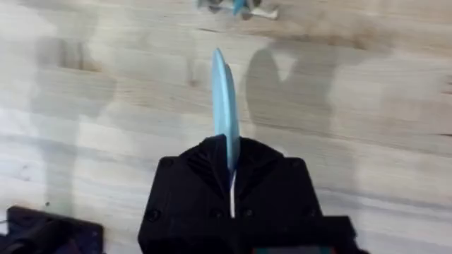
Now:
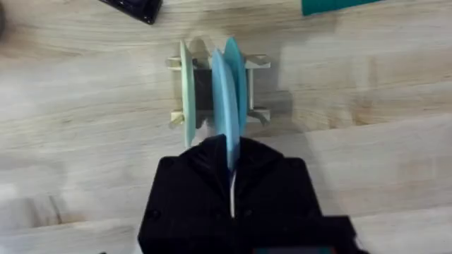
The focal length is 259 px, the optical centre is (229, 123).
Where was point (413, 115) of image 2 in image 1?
[409, 52]
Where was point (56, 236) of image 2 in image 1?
[73, 80]
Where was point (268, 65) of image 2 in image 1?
out of view
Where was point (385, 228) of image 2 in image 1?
[353, 156]
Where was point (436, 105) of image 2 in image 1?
[434, 47]
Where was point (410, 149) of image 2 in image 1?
[397, 86]
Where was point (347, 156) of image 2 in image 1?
[336, 75]
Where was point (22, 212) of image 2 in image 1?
[54, 51]
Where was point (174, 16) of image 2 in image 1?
out of view
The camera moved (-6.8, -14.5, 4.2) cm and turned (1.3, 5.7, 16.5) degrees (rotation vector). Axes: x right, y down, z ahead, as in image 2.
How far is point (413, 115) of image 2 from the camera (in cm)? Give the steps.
In image 1: (409, 52)
Lens distortion: small
With the camera's turn undone = (409, 52) rotated by (-1.3, -5.7, -16.5) degrees = (348, 20)
Parallax in y = 20 - 115 = -95 px
Pixels from centre = 20 - 123 = -103 px
Depth = (focal length · move down - pixels from centre · move ahead) / parallax = (259 · (-14.5) - (-103) · 4.2) / (-95) = (-3755.5 - (-432.6)) / (-95) = -3322.9 / (-95) = 35.0 cm
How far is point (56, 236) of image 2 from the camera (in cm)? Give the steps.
In image 1: (73, 80)
Lens distortion: small
With the camera's turn undone = (73, 80) rotated by (-1.3, -5.7, -16.5) degrees = (31, 136)
Parallax in y = 136 - 236 = -100 px
Pixels from centre = 136 - 123 = 13 px
Depth = (focal length · move down - pixels from centre · move ahead) / parallax = (259 · (-14.5) - 13 · 4.2) / (-100) = (-3755.5 - 54.6) / (-100) = -3810.1 / (-100) = 38.1 cm
